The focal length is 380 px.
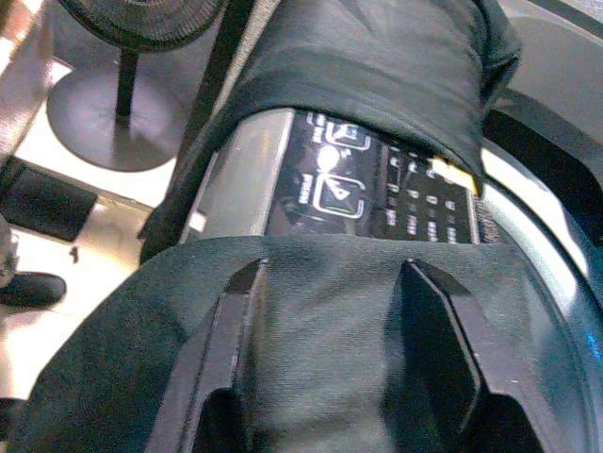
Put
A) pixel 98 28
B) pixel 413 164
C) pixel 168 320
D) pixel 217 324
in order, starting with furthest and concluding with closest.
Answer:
pixel 98 28 > pixel 413 164 > pixel 168 320 > pixel 217 324

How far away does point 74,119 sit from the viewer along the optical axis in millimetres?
832

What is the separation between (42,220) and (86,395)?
0.773 m

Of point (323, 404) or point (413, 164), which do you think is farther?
point (413, 164)

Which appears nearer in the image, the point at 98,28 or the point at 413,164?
the point at 413,164

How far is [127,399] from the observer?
0.340 ft

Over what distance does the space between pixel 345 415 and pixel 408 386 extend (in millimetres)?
18

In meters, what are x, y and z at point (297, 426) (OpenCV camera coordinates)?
(-0.001, 0.049, 0.091)

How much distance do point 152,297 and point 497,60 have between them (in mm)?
251

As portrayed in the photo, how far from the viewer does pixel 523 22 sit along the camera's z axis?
0.282m

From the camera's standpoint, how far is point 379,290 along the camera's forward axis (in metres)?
0.112

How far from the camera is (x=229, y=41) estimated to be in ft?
1.678

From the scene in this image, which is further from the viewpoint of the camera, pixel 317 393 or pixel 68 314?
pixel 68 314

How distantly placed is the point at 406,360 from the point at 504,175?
0.359 m

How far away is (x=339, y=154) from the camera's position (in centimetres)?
15.1

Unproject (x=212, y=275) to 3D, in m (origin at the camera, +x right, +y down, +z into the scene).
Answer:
(-0.026, 0.016, 0.113)

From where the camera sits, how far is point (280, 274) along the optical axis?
11.0 centimetres

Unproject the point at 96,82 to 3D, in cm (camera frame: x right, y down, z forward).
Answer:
(-47.9, -32.3, 89.1)

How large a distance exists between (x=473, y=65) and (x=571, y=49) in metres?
0.179

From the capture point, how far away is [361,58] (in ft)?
0.576

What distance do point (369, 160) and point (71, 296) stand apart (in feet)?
2.419

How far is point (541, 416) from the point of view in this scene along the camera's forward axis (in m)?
0.061

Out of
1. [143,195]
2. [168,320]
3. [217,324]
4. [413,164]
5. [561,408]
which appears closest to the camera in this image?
[217,324]
